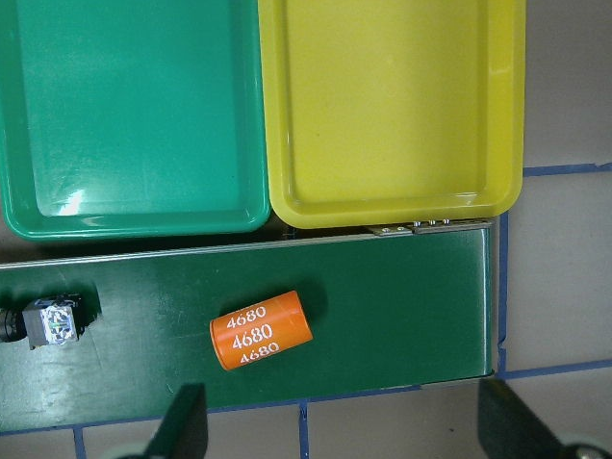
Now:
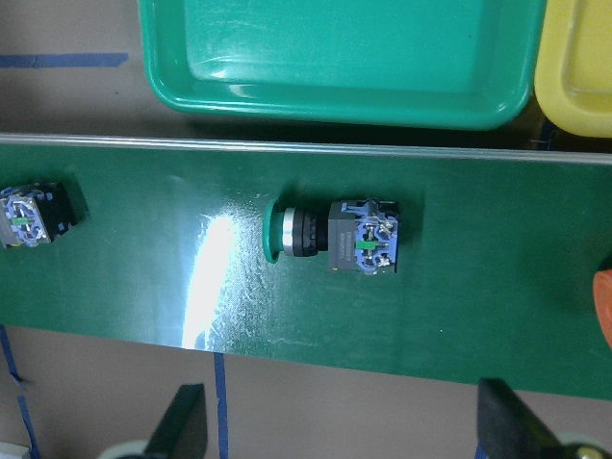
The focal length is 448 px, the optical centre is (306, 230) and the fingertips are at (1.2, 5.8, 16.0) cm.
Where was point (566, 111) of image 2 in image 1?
[290, 215]
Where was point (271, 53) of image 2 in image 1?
[102, 195]
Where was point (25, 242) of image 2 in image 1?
out of view
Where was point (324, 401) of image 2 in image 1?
out of view
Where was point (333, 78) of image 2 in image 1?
[149, 207]
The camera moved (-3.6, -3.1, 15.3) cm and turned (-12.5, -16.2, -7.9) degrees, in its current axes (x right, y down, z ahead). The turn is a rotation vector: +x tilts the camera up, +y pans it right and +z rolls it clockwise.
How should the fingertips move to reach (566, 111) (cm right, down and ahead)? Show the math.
Same point in image 1: (290, 215)
Lens distortion: small
With the camera's turn undone = (290, 215) rotated by (12.5, 16.2, 7.9) degrees = (430, 119)
Disparity in x = 430 - 566 = -136 px
Pixels from centre = 430 - 306 = 124 px
Depth = (focal length * move right - pixels from centre * move ahead) / disparity = (448 * (-3.6) - 124 * 15.3) / (-136) = (-1612.8 - 1897.2) / (-136) = -3510 / (-136) = 25.8 cm
Right of the camera = (x - centre x) * depth / focal length = (566 - 306) * 25.8 / 448 = 15.0 cm
Down from the camera = (y - centre y) * depth / focal length = (111 - 230) * 25.8 / 448 = -6.9 cm
Offset = (right, down, depth) - fingertips = (15.0, -6.9, 25.8) - (1.2, 5.8, 16.0) = (13.8, -12.7, 9.8) cm
Would closing now pinch that exact spot? no
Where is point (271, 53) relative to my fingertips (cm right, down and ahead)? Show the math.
Same point in image 1: (102, 195)
Lens distortion: small
With the camera's turn undone = (102, 195) rotated by (12.5, 16.2, 7.9) degrees = (248, 81)
Disparity in y = 81 - 53 = 28 px
Pixels from centre = 81 - 230 = -149 px
Depth = (focal length * move down - pixels from centre * move ahead) / disparity = (448 * (-3.1) - (-149) * 15.3) / 28 = (-1388.8 - (-2279.7)) / 28 = 890.9 / 28 = 31.8 cm
Right of the camera = (x - centre x) * depth / focal length = (271 - 306) * 31.8 / 448 = -2.5 cm
Down from the camera = (y - centre y) * depth / focal length = (53 - 230) * 31.8 / 448 = -12.6 cm
Offset = (right, down, depth) - fingertips = (-2.5, -12.6, 31.8) - (1.2, 5.8, 16.0) = (-3.7, -18.4, 15.8) cm
Would closing now pinch that exact spot? no
